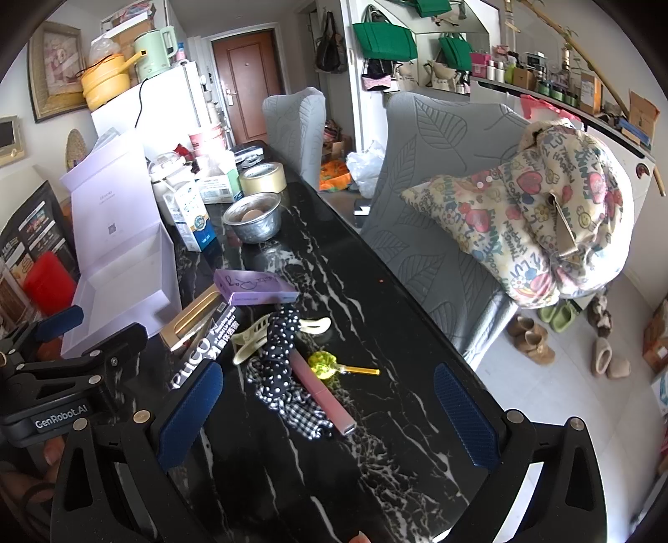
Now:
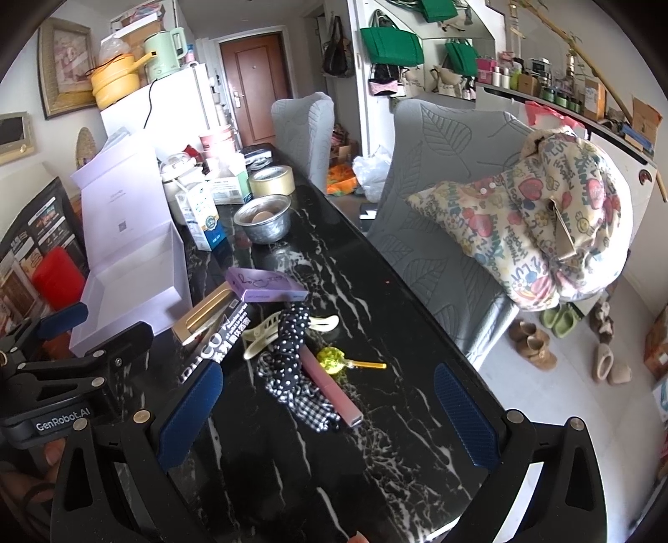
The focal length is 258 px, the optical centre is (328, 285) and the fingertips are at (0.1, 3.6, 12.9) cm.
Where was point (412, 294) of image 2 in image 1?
[407, 293]
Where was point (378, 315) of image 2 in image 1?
[372, 315]
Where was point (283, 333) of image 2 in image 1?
[272, 338]
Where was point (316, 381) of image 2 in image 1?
[308, 387]
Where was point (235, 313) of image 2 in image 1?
[223, 317]
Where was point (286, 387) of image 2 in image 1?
[276, 394]
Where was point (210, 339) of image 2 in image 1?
[198, 344]
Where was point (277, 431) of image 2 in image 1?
[269, 438]
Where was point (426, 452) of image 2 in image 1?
[423, 459]
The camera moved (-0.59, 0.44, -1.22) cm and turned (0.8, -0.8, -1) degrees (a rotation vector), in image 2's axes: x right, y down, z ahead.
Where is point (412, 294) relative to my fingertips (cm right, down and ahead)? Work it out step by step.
In image 1: (407, 293)
Lens distortion: small
Corrected for the turn = (407, 293) rotated by (-0.8, 0.8, 1) degrees = (411, 298)
Disparity in y = 298 - 294 = 4 px, too small to triangulate
Depth ≈ 31.6 cm
Right of the camera ≈ 10.7 cm
Down from the camera ≈ 1.2 cm
Offset = (right, down, depth) - fingertips = (10.7, 1.2, 31.6) - (0.1, 3.6, 12.9) = (10.6, -2.4, 18.7) cm
Between the fingers? no
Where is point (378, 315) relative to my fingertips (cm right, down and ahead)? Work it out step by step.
In image 1: (372, 315)
Lens distortion: small
Corrected for the turn = (372, 315) rotated by (-0.8, 0.8, 1) degrees = (375, 320)
Disparity in y = 320 - 315 = 5 px, too small to triangulate
Depth ≈ 29.7 cm
Right of the camera ≈ 5.9 cm
Down from the camera ≈ 3.5 cm
Offset = (right, down, depth) - fingertips = (5.9, 3.5, 29.7) - (0.1, 3.6, 12.9) = (5.8, -0.1, 16.8) cm
Between the fingers? no
